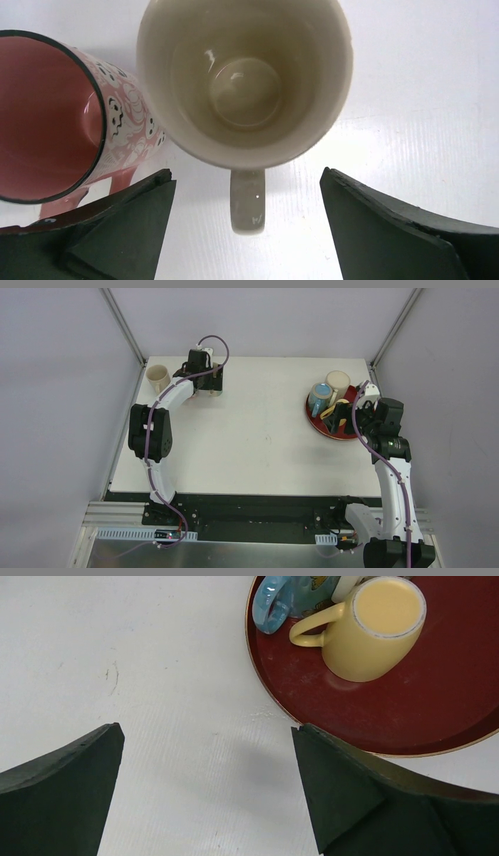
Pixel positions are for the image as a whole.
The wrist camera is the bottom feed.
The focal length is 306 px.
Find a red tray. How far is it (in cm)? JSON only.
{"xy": [450, 704], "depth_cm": 31.2}
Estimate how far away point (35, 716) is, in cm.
43.3
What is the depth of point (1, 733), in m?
0.44
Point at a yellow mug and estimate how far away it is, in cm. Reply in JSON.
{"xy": [378, 625], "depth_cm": 24.6}
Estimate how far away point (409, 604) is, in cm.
24.3
